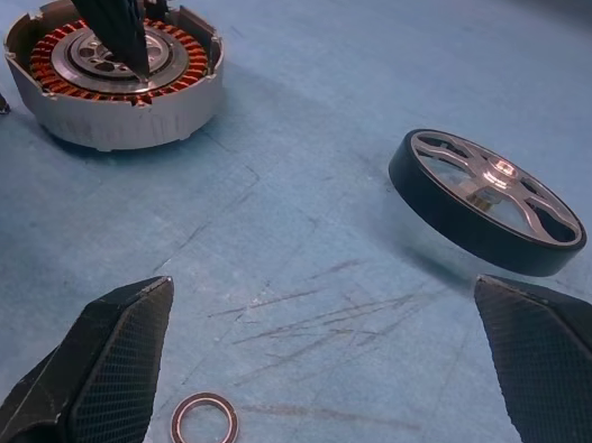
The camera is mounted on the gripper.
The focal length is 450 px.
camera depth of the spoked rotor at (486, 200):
19.1 cm.
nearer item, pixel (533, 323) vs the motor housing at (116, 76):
Pixel (533, 323).
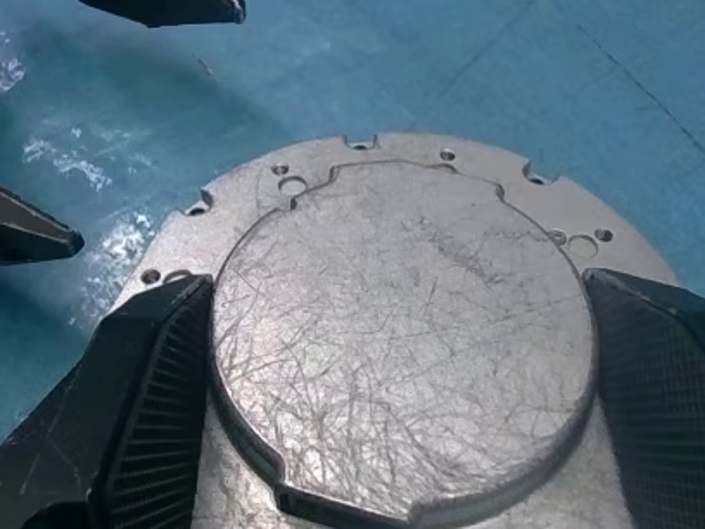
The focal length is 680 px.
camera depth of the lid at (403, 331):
9.6 cm.
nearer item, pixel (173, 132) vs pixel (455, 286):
Pixel (455, 286).
